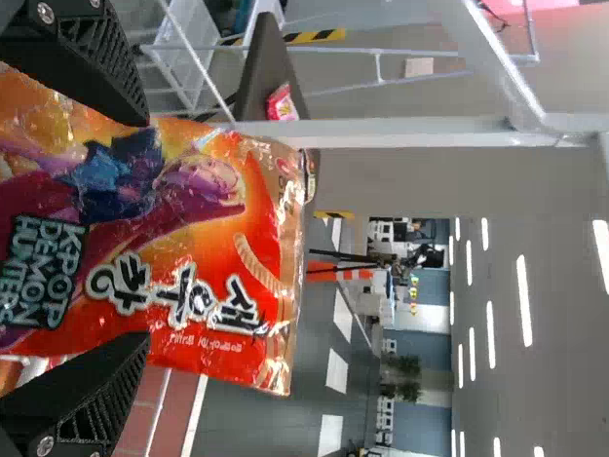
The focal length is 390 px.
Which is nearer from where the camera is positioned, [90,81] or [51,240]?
[90,81]

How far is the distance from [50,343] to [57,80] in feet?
0.414

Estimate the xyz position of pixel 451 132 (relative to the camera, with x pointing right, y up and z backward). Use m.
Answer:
(0.095, 0.062, -0.246)

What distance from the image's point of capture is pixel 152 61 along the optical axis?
1731mm

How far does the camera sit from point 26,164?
18.4cm

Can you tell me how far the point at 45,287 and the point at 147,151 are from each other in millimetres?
88

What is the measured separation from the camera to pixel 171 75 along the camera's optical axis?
71.28 inches

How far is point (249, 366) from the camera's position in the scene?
0.207 meters

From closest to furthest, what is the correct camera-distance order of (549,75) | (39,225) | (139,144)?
1. (39,225)
2. (139,144)
3. (549,75)

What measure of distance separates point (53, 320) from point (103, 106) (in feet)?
0.362

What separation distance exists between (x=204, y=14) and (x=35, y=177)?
6.951 ft

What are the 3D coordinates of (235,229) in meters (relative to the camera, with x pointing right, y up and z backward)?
(-0.040, -0.001, -0.221)

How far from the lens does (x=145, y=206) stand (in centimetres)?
20.1

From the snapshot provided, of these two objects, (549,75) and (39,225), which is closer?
(39,225)

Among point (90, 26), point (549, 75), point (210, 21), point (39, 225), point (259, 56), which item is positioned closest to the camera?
point (90, 26)

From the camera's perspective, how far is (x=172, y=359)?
0.191m

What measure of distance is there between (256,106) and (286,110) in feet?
0.454

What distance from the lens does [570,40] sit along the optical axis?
5.266ft

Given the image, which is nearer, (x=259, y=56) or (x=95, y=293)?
(x=95, y=293)

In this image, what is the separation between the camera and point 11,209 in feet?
0.586

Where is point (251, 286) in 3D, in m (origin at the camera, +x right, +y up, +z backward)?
(-0.029, -0.033, -0.215)

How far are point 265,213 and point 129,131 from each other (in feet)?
0.303

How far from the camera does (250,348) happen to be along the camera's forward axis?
20.8cm
